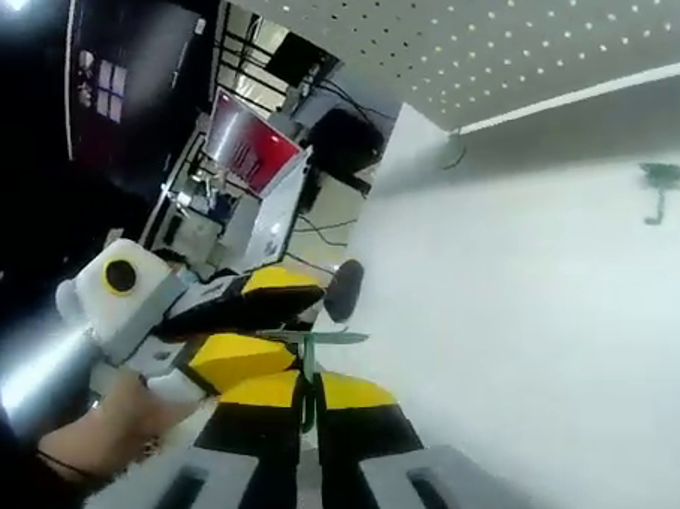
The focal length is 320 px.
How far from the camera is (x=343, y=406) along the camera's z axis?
0.085 m

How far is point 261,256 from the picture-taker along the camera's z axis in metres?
0.692

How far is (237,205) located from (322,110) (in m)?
2.176

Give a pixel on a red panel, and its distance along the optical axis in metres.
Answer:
(255, 148), 0.717 metres

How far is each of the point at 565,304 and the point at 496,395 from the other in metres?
0.090

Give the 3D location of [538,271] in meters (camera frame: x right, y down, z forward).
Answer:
(0.171, 0.019, 0.235)

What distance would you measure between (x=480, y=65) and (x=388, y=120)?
2.209 m

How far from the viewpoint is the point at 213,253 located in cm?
504.1

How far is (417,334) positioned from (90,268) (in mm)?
314

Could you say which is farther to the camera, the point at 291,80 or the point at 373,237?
the point at 291,80

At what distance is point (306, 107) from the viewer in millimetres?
2510

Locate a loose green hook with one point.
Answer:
(661, 178)

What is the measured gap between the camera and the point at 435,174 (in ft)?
1.407

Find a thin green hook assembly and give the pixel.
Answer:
(316, 340)

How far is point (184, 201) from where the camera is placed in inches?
198.08

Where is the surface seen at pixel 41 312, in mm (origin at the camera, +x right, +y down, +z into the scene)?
(-4275, 1006, 3013)

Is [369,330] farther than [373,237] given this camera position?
No

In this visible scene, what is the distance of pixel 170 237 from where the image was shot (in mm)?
5272

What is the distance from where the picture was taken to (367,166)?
265.6 cm
